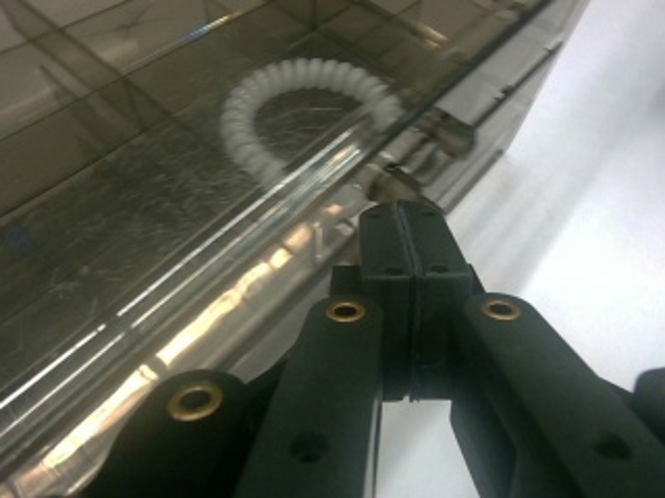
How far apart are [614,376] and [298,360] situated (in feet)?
0.558

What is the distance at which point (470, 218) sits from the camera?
217 millimetres

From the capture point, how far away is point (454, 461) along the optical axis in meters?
0.159

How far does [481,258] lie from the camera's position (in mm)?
205

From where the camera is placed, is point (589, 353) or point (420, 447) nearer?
point (420, 447)

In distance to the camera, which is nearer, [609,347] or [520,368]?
[520,368]

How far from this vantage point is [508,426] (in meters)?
0.059

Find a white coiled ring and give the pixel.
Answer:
(304, 102)

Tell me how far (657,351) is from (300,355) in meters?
0.191

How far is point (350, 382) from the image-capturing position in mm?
62

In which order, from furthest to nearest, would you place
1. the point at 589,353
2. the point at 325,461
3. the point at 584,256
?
1. the point at 584,256
2. the point at 589,353
3. the point at 325,461

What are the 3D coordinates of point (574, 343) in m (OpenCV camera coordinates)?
(0.104, 0.041, 0.186)

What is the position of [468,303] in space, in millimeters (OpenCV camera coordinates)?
(24, 10, 78)

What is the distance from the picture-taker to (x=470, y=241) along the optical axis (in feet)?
0.687

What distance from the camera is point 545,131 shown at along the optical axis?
253mm

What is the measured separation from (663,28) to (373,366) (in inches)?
16.19

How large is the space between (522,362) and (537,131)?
0.227 meters

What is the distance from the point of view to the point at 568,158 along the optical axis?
24.3 centimetres
